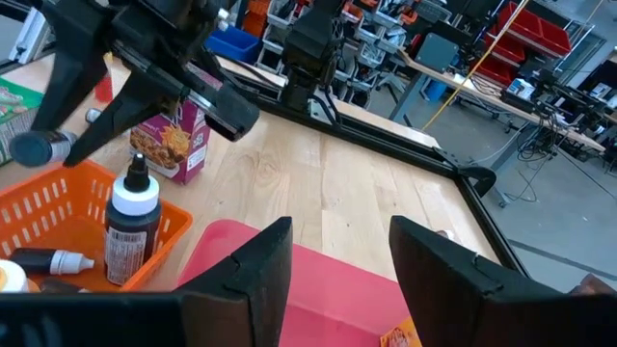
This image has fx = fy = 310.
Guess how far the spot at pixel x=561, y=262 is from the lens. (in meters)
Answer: about 2.38 m
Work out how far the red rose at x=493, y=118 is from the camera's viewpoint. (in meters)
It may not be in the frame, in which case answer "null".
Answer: null
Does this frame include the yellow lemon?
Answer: no
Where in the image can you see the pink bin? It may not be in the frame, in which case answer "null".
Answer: x=308, y=288
